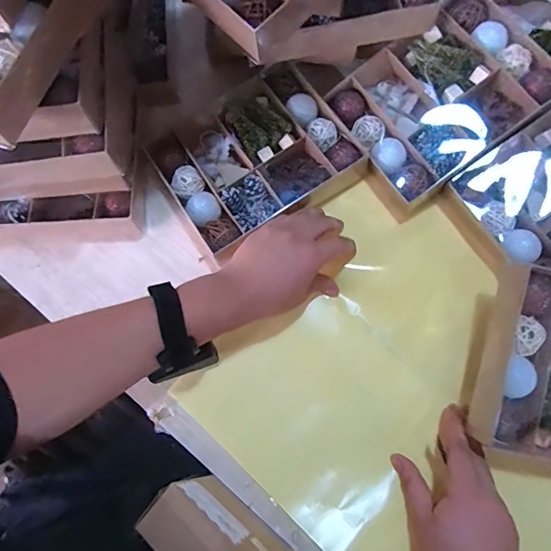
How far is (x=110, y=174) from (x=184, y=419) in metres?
0.264

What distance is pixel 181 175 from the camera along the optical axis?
0.494 m

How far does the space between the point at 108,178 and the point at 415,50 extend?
362 millimetres

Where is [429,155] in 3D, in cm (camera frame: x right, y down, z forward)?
(16.8, -13.1, 47.8)

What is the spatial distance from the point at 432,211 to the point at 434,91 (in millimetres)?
127

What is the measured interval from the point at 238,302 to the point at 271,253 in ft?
0.186

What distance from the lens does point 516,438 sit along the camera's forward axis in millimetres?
386

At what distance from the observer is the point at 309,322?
1.605 feet

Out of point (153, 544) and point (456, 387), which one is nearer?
point (153, 544)

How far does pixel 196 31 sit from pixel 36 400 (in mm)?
482

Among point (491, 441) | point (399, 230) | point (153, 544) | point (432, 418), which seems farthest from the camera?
point (399, 230)

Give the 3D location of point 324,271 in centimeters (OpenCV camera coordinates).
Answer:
(5.2, -0.4, 46.7)

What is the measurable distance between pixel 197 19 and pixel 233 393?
1.550 ft

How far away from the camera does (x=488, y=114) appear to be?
0.478m

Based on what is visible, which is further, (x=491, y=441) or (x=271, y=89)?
(x=271, y=89)

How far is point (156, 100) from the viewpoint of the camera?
53.0cm

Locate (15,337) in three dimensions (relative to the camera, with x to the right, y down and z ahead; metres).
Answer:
(-0.215, 0.051, 0.363)

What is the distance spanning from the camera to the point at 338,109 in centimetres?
50.2

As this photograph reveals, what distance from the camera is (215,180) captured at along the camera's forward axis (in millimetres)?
519

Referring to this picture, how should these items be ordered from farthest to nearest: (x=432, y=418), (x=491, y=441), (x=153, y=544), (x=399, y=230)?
(x=399, y=230) → (x=432, y=418) → (x=491, y=441) → (x=153, y=544)

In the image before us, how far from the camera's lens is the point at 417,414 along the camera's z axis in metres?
0.465

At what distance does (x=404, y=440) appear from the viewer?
0.459m
